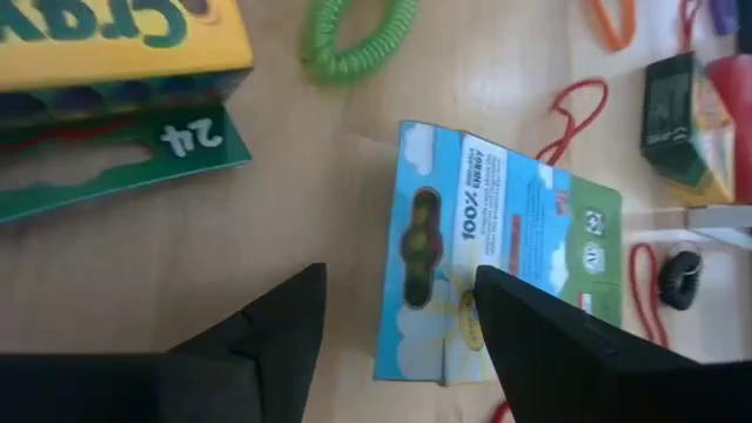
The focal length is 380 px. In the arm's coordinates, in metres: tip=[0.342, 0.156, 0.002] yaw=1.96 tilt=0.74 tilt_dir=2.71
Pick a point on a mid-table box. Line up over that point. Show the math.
Mid-table box: at (494, 252)
Going straight down, the gripper lands at: (410, 278)
Error right in the picture ≈ 0.026 m
Error up in the picture ≈ 0.008 m
Picture right, in the arm's axes = (cos(yaw), sin(yaw)) = (cos(1.96), sin(1.96)) = (-0.379, 0.925)
Picture up, in the arm's axes = (-sin(yaw), cos(yaw)) = (-0.925, -0.379)
Move = error right × picture right + error up × picture up = 0.026 × (-0.379, 0.925) + 0.008 × (-0.925, -0.379) = (-0.017, 0.021) m
New position = tip + move = (0.342, 0.156) + (-0.017, 0.021) = (0.325, 0.177) m
Length of the move = √((-0.017)² + 0.021²) = 0.027 m
Lined up to begin with (within 0.02 m)? 0.027 ≥ 0.02, so no
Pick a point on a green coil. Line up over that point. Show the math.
Green coil: at (358, 29)
Going straight down, the gripper lands at: (410, 278)
Error right in the picture ≈ -0.009 m
Error up in the picture ≈ 0.081 m
Picture right, in the arm's axes = (cos(yaw), sin(yaw)) = (cos(1.96), sin(1.96)) = (-0.379, 0.925)
Picture up, in the arm's axes = (-sin(yaw), cos(yaw)) = (-0.925, -0.379)
Move = error right × picture right + error up × picture up = -0.009 × (-0.379, 0.925) + 0.081 × (-0.925, -0.379) = (-0.072, -0.039) m
New position = tip + move = (0.342, 0.156) + (-0.072, -0.039) = (0.270, 0.117) m
Length of the move = √((-0.072)² + (-0.039)²) = 0.082 m
Lined up to begin with (within 0.02 m)? 0.082 ≥ 0.02, so no
